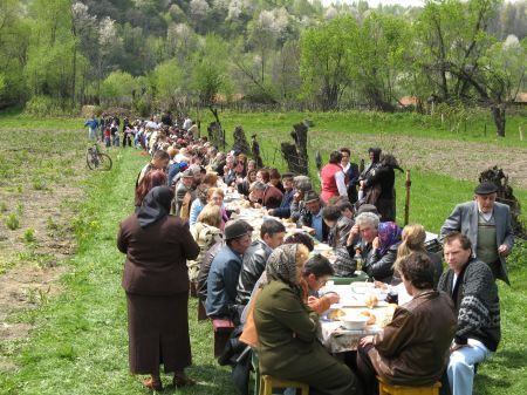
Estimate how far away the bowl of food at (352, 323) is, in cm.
534.8
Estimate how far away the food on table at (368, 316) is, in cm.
558.2
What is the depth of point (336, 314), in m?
5.605
